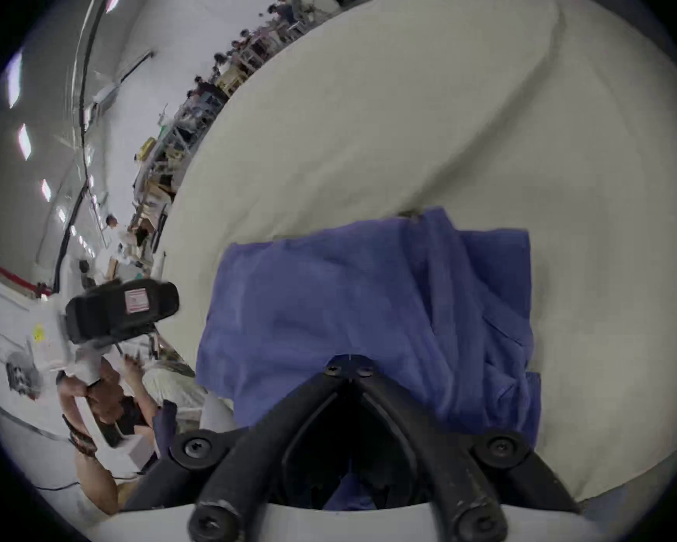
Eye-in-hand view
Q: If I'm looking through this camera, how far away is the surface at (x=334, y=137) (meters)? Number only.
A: 0.236
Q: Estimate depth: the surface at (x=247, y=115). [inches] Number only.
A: 20.8
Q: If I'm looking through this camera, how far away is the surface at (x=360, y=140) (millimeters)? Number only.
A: 210
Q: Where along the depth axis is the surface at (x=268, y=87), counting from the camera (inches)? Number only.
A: 20.8
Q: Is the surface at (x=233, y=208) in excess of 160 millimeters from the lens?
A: yes
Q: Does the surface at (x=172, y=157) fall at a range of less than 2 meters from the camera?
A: no
